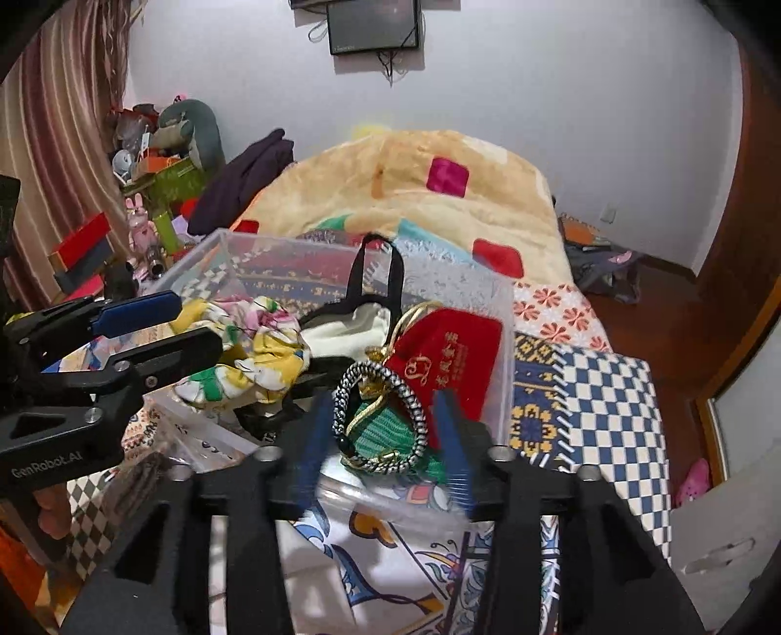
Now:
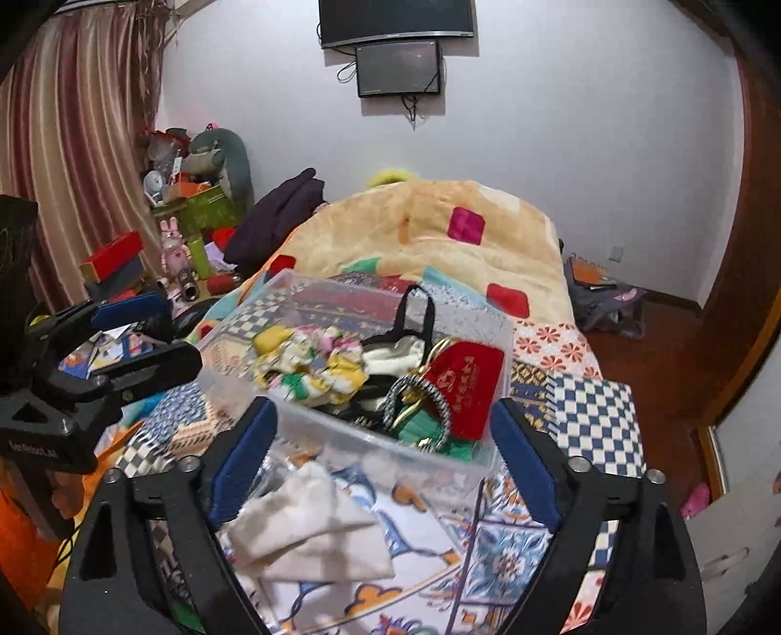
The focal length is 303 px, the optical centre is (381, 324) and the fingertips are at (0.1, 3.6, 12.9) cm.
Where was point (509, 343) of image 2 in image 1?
[505, 309]
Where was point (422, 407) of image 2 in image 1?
[387, 405]
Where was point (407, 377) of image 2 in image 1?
[362, 362]
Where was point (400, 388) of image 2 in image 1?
[354, 379]
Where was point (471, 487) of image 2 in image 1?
[457, 512]
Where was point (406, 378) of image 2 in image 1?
[362, 364]
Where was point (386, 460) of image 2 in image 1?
[332, 488]
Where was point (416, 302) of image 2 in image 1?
[380, 257]
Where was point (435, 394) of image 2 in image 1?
[401, 388]
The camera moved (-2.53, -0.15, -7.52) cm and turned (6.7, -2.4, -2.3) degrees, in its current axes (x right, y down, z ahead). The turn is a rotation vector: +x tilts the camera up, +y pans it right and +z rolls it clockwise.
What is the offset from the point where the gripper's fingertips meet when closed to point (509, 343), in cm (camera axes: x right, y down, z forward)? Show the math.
Match in image 1: (505, 309)
Lens distortion: too large to triangulate
Depth by eye ≈ 24.4 cm
Right of the camera ≈ 11.0 cm
Down from the camera ≈ 1.6 cm
From the fingertips = (right, down, depth) − fingertips = (11.0, 1.6, 24.4) − (0.1, 3.6, 12.9) = (10.9, -2.0, 11.5) cm
Between the fingers? no
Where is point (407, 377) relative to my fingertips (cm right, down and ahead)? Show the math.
Match in image 1: (362, 362)
Lens distortion: small
Corrected for the turn = (362, 362) rotated by (-6.7, 2.4, 2.3) degrees = (372, 398)
Disparity in x = 372 − 407 = -35 px
Pixels from centre = 372 − 381 = -9 px
Depth = (focal length × move right − pixels from centre × move ahead) ÷ disparity = (303 × (-2.53) − (-9) × (-7.52)) ÷ (-35) = (-766.59 − 67.68) ÷ (-35) = -834.27 ÷ (-35) = 23.8 cm
Right of the camera = (x − centre x) × depth ÷ focal length = (407 − 381) × 23.8 ÷ 303 = 2.0 cm
Down from the camera = (y − centre y) × depth ÷ focal length = (377 − 324) × 23.8 ÷ 303 = 4.2 cm
From the fingertips = (right, down, depth) − fingertips = (2.0, 4.2, 23.8) − (0.1, 3.6, 12.9) = (1.9, 0.6, 10.9) cm
Between the fingers? no
